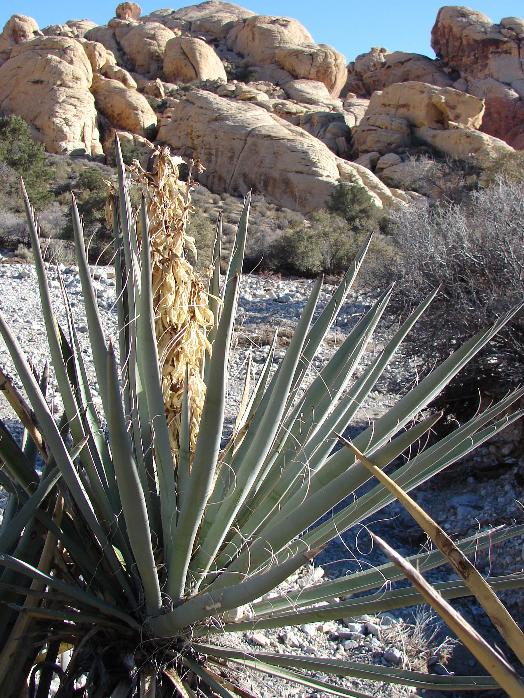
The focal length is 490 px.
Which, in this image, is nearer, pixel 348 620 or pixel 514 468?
pixel 348 620

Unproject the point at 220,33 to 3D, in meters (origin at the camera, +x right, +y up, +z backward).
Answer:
(-3.47, 26.70, -40.96)

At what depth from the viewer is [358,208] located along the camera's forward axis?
19.3 m

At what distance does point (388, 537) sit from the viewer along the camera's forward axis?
382cm

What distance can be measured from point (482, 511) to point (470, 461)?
598 millimetres

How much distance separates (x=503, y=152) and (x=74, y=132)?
69.1ft

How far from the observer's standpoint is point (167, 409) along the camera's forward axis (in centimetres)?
132

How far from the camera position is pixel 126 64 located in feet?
115

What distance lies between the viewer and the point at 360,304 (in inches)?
352

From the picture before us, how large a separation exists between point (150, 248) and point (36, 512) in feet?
1.99

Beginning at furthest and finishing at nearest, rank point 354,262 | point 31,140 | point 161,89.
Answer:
point 161,89, point 31,140, point 354,262

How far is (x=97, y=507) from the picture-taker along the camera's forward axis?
1.21m

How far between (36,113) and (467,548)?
2901 cm

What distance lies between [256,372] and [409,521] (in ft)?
7.02

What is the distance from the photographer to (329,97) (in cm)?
3456

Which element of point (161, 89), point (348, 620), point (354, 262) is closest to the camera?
point (354, 262)

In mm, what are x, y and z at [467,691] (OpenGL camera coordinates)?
(1144, -1906, -2806)

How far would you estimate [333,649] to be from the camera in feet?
8.80

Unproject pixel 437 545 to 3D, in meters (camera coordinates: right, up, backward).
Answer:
(0.21, -0.23, -0.60)

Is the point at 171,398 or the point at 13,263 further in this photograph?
the point at 13,263

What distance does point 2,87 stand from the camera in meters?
26.5

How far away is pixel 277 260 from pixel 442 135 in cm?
1913

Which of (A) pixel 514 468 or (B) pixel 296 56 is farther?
(B) pixel 296 56
